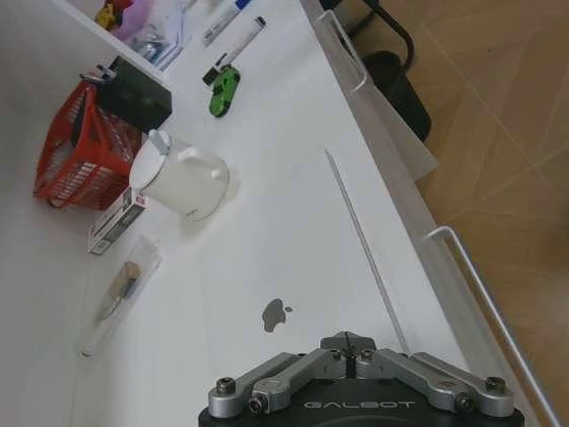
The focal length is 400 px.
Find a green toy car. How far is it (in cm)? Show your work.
Position in the image: (223, 90)
Endpoints: (214, 115), (232, 66)
Apparent size = √((232 - 214)² + (115 - 66)²) = 52 px
Actual size ≈ 8.2 cm
Depth = focal length · actual size / apparent size = 400 · 8.2 / 52 = 63.1 cm
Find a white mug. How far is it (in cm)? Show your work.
Position in the image: (188, 178)
Endpoints: (137, 156), (223, 199)
Apparent size = √((223 - 137)² + (199 - 156)²) = 96 px
Actual size ≈ 12.0 cm
Depth = focal length · actual size / apparent size = 400 · 12.0 / 96 = 50.0 cm
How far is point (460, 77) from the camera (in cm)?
140.8
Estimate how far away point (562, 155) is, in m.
1.091
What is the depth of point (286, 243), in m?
0.424
